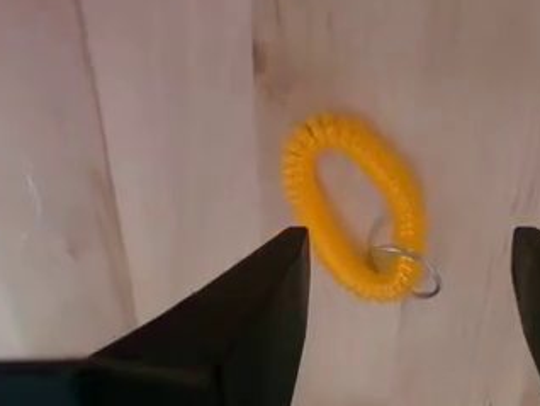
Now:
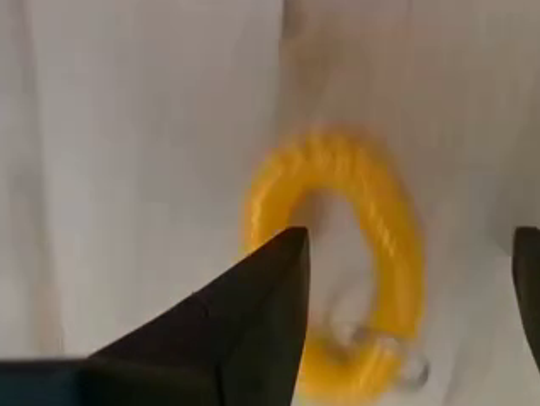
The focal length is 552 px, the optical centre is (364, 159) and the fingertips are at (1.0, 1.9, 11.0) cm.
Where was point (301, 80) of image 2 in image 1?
[272, 97]
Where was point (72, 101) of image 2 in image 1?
[129, 129]
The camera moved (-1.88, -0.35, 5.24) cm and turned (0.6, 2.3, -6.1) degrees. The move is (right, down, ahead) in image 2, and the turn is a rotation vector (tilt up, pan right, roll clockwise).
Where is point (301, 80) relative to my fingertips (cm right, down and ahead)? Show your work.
In image 1: (272, 97)
Lens distortion: small
With the camera's turn undone = (272, 97) rotated by (-0.6, -2.3, 6.1) degrees = (256, 92)
Disparity in x = 256 - 301 = -45 px
Pixels from centre = 256 - 364 = -108 px
Depth = (focal length * move right - pixels from centre * move ahead) / disparity = (552 * (-1.88) - (-108) * 5.24) / (-45) = (-1037.76 - (-565.92)) / (-45) = -471.84 / (-45) = 10.5 cm
Right of the camera = (x - centre x) * depth / focal length = (301 - 364) * 10.5 / 552 = -1.2 cm
Down from the camera = (y - centre y) * depth / focal length = (80 - 159) * 10.5 / 552 = -1.5 cm
From the fingertips = (right, down, depth) - fingertips = (-1.2, -1.5, 10.5) - (1.0, 1.9, 11.0) = (-2.2, -3.4, -0.5) cm
Between the fingers? no
